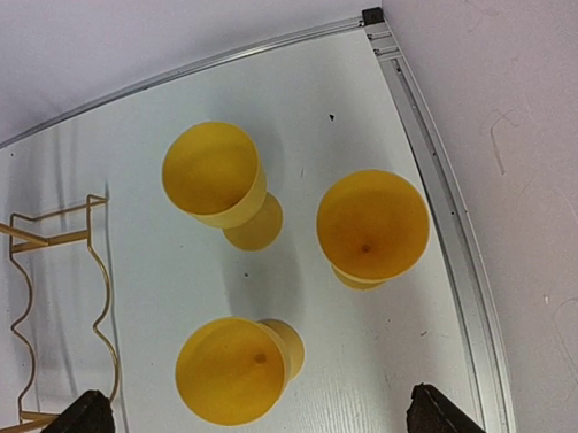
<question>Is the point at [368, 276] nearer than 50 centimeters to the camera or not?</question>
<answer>Yes</answer>
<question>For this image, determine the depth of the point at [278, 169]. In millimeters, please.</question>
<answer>Roughly 480 millimeters.</answer>
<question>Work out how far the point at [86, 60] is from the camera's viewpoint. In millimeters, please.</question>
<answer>It's roughly 488 millimeters from the lens.</answer>
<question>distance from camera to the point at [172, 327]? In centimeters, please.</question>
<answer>Maybe 44.7 centimeters.</answer>
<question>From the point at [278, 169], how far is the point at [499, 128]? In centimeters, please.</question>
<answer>Somewhere around 26.1 centimeters.</answer>
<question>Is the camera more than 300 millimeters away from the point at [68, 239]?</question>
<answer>Yes</answer>
